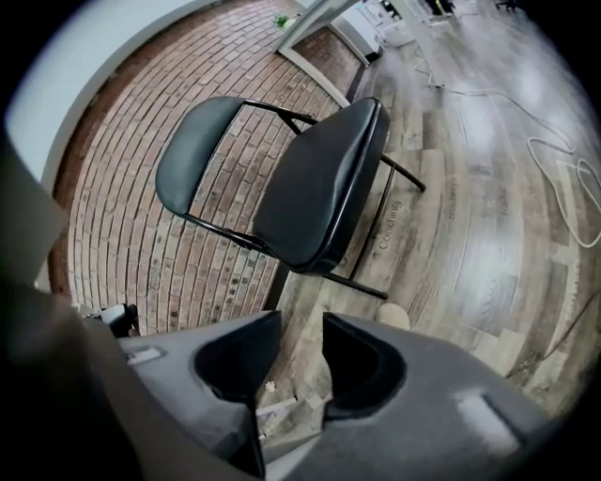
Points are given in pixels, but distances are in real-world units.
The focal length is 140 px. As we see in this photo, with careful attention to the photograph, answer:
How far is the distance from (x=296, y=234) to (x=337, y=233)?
0.076 m

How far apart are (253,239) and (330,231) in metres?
0.296

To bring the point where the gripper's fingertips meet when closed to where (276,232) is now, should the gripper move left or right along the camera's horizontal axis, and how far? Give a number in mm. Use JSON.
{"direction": "left", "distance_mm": 50}

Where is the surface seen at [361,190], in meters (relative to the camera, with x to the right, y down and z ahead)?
(0.084, -0.075, 0.192)

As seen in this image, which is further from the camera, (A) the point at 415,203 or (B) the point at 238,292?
(B) the point at 238,292

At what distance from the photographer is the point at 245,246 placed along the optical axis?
1.286 ft

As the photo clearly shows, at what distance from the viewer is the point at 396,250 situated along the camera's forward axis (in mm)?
469

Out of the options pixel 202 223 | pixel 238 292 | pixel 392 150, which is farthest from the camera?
pixel 238 292

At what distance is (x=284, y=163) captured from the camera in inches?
16.41

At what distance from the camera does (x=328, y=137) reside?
25.0cm

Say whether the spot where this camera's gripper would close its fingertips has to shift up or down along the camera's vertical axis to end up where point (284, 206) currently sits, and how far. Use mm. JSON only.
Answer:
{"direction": "up", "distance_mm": 133}

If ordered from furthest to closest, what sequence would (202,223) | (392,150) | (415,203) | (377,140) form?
1. (392,150)
2. (415,203)
3. (202,223)
4. (377,140)

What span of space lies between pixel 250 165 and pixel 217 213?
0.295 metres

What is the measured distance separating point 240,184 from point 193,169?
0.313m

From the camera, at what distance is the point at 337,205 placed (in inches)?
7.34

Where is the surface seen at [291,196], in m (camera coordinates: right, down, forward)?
(-0.024, -0.095, 0.292)

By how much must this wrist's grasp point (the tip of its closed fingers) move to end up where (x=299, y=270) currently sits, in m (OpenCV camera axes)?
(0.001, -0.008, 0.114)

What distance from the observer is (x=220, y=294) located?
0.697 m

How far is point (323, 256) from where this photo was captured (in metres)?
0.192

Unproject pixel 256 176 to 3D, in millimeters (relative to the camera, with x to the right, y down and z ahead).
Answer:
(-243, -345, 687)

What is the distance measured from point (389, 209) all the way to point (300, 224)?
479 mm

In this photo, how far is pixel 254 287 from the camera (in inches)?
32.08

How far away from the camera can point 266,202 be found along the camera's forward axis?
0.431 m

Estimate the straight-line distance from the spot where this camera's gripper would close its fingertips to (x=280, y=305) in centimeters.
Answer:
87.3

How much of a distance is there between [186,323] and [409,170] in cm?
136.1

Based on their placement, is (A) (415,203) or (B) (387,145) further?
(B) (387,145)

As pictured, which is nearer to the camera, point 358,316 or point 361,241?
point 358,316
